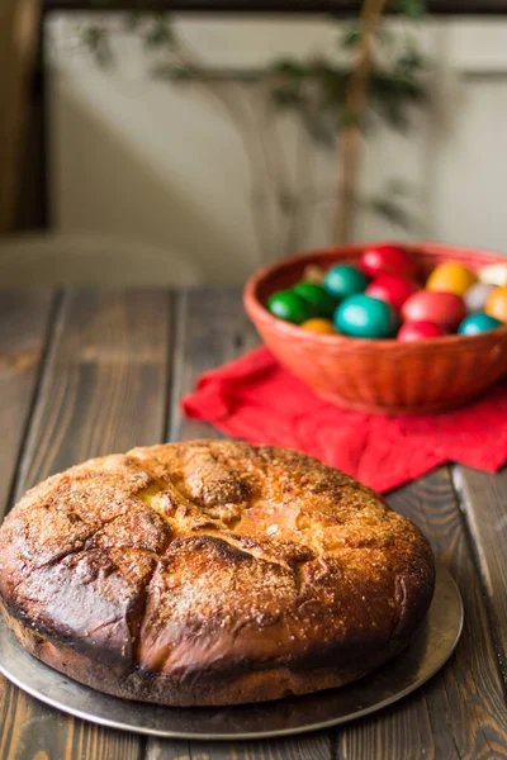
From where the picture was taken, the yellow egg at pixel column 450, row 278 is about 1.35m away.
The 3D distance between the green egg at pixel column 365, row 317 and the colored egg at pixel column 435, row 308 comes to 0.06m.
Looking through the camera, the colored egg at pixel column 435, row 308 is about 1.28m away.
Point column 109, row 352 has a depth from the camera of 1.40m.
The depth at the green egg at pixel column 365, row 317 is 1.28m.
Looking at point column 431, row 651 and point column 131, row 331, the camera sits closer to point column 431, row 651.
Point column 368, row 405 is at a depth of 1.28m.
